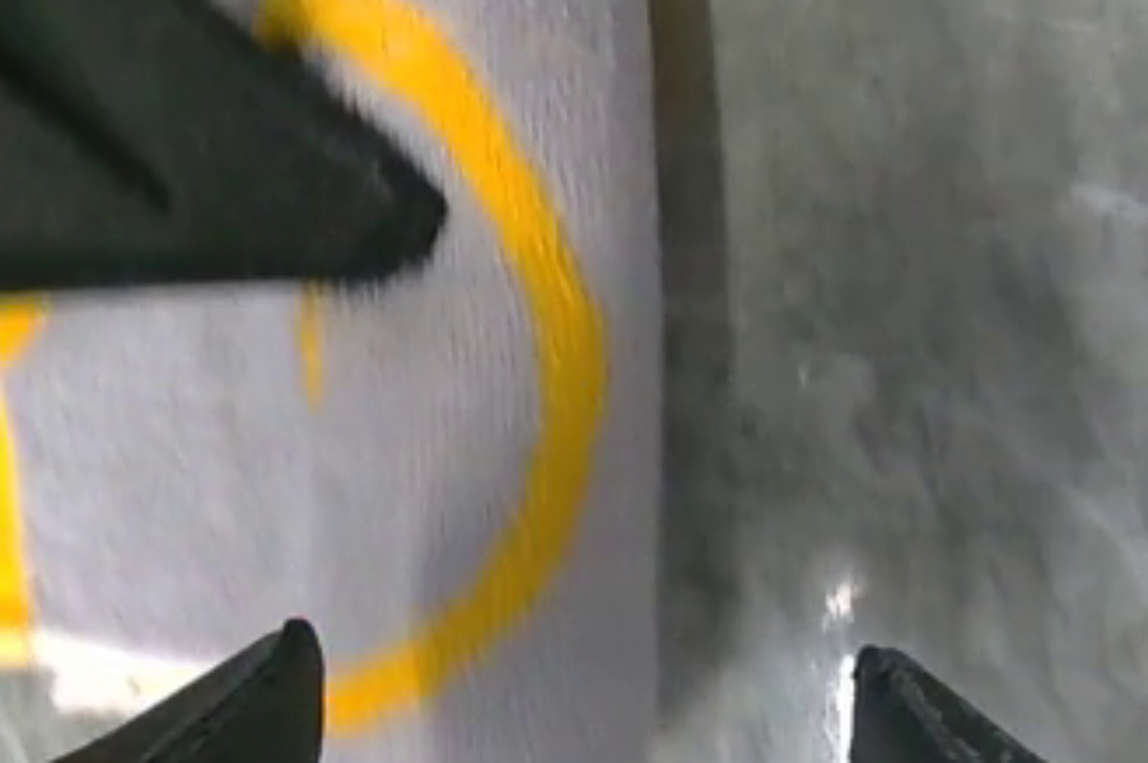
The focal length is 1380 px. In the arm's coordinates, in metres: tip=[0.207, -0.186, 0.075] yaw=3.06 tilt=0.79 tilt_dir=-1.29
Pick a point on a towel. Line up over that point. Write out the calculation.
Towel: at (414, 463)
Spot straight below the gripper: (750, 562)
Offset right in the picture ≈ -0.034 m
Offset up in the picture ≈ 0.018 m
Picture right, in the arm's axes = (cos(yaw), sin(yaw)) = (cos(3.06), sin(3.06)) = (-0.997, 0.082)
Picture up, in the arm's axes = (-sin(yaw), cos(yaw)) = (-0.082, -0.997)
Move = offset right × picture right + offset up × picture up = -0.034 × (-0.997, 0.082) + 0.018 × (-0.082, -0.997) = (0.032, -0.021) m
Goal = tip + move = (0.207, -0.186) + (0.032, -0.021) = (0.239, -0.207) m
Distance to move = √(0.032² + (-0.021)²) = 0.038 m
Lined up before moving (within 0.02 m)? 0.038 ≥ 0.02, so no
